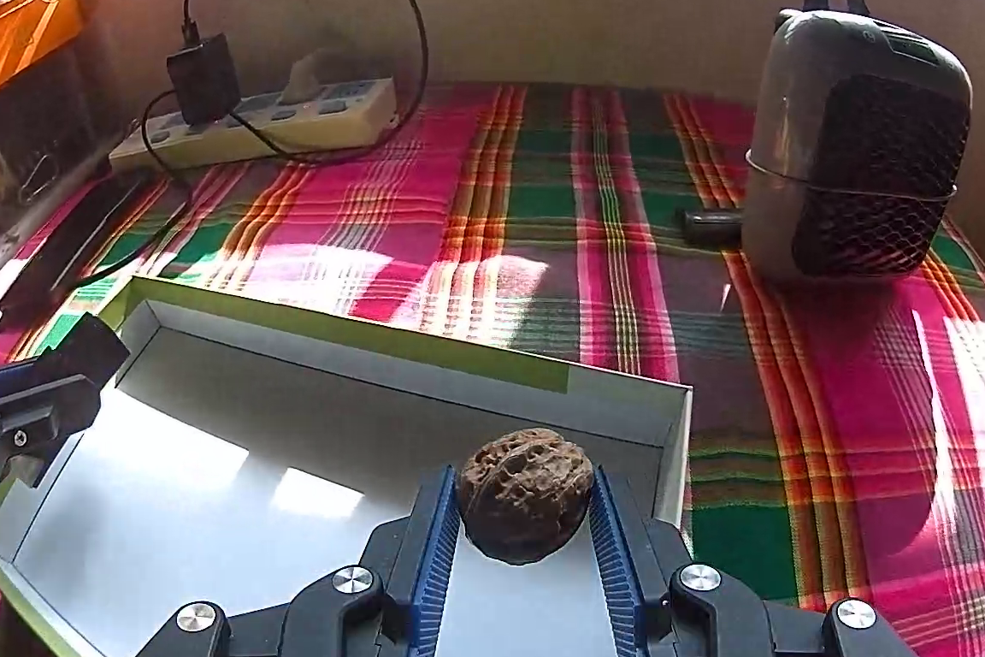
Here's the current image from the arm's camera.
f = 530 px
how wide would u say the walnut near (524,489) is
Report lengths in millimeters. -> 28 millimeters
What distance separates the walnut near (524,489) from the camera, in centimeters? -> 10.5 centimeters
